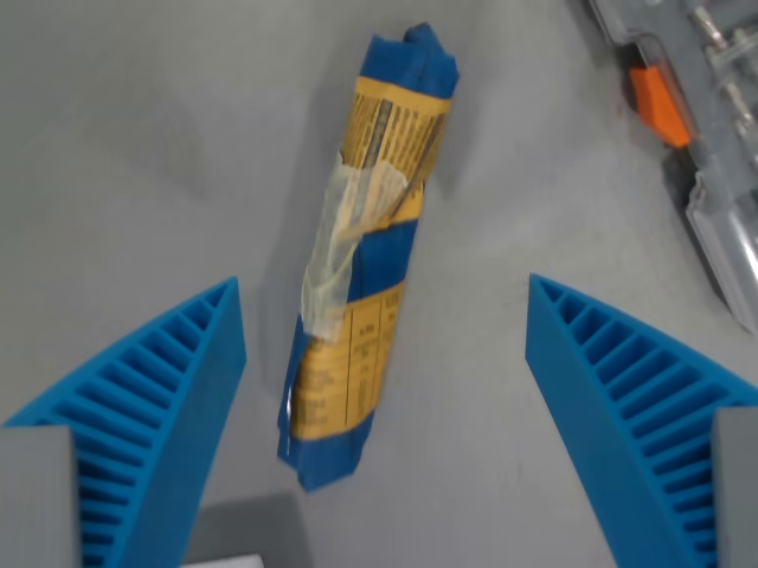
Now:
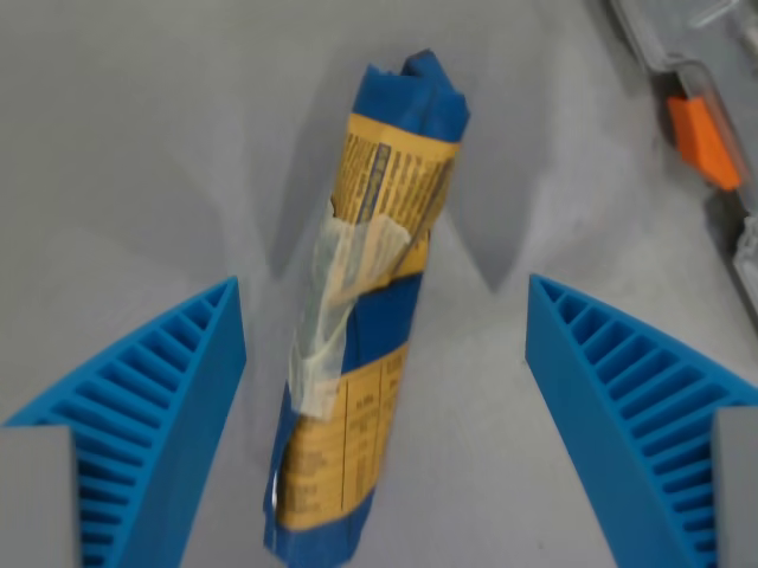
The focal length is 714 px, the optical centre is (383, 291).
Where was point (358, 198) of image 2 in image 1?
[364, 147]
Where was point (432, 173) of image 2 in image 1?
[427, 125]
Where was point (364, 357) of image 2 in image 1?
[366, 290]
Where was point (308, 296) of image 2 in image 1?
[319, 234]
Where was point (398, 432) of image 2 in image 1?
[394, 365]
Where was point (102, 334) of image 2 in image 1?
[136, 273]
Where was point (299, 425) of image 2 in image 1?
[310, 346]
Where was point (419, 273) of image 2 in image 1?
[415, 220]
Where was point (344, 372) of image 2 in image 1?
[349, 300]
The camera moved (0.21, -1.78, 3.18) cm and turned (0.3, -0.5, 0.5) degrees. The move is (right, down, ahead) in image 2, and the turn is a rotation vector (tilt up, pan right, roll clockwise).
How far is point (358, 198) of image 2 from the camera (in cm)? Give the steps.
Match in image 1: (364, 147)
Lens distortion: small
With the camera's turn undone = (364, 147) rotated by (-0.3, 0.5, -0.5) degrees = (369, 151)
Disparity in y = 151 - 198 = -47 px
Pixels from centre = 151 - 291 = -140 px
Depth = (focal length × move down - pixels from centre × move ahead) / disparity = (714 × (-1.78) - (-140) × 3.18) / (-47) = (-1270.92 - (-445.2)) / (-47) = -825.72 / (-47) = 17.6 cm
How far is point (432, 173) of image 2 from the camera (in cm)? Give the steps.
Match in image 1: (427, 125)
Lens distortion: small
With the camera's turn undone = (427, 125) rotated by (-0.3, 0.5, -0.5) degrees = (432, 128)
Disparity in y = 128 - 173 = -45 px
Pixels from centre = 128 - 291 = -163 px
Depth = (focal length × move down - pixels from centre × move ahead) / disparity = (714 × (-1.78) - (-163) × 3.18) / (-45) = (-1270.92 - (-518.34)) / (-45) = -752.58 / (-45) = 16.7 cm
